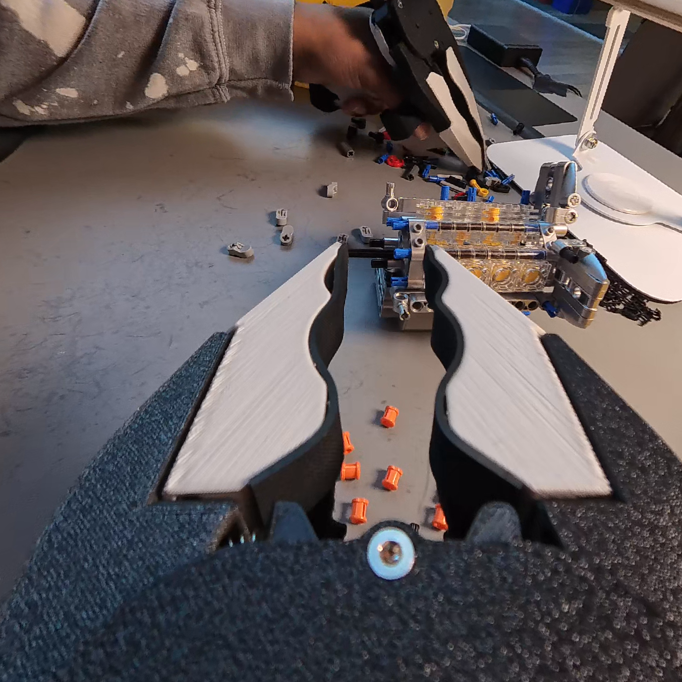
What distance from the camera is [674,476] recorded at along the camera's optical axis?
0.203 feet

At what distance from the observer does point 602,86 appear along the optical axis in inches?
12.35

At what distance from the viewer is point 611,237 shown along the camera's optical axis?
30.0cm

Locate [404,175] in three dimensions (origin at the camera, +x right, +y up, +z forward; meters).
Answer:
(0.059, 0.149, 0.339)

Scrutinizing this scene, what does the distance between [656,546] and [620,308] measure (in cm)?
25.8

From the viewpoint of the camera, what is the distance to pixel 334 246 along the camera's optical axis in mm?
128

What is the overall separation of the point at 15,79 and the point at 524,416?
0.381m

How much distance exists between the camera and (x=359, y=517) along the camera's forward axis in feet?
0.577

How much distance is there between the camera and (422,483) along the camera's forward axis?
7.52 inches

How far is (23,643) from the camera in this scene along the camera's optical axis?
0.057 m

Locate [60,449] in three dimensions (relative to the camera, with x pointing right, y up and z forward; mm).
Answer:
(-116, -43, 196)

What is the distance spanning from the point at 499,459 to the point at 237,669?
0.144 feet

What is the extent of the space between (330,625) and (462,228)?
0.186 m

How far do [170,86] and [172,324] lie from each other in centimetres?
20.2

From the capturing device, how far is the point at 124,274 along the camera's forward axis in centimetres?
25.4

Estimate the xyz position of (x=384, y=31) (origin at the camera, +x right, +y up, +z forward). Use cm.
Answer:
(3.2, 22.3, 26.4)

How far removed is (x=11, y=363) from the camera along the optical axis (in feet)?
0.715

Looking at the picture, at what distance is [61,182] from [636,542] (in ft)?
1.206
